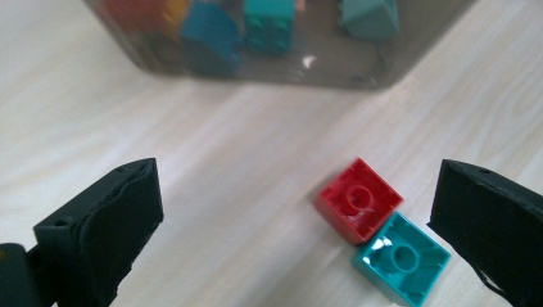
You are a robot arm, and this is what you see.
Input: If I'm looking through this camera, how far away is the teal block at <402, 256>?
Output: approximately 136 mm
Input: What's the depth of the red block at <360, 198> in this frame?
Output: approximately 147 mm
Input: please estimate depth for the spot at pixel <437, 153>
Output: approximately 178 mm
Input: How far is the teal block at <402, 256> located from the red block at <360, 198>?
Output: approximately 34 mm
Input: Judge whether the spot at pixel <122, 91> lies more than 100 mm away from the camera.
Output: yes
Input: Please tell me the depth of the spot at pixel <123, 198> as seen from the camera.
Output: approximately 72 mm
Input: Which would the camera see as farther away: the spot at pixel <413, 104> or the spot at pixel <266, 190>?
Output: the spot at pixel <413, 104>
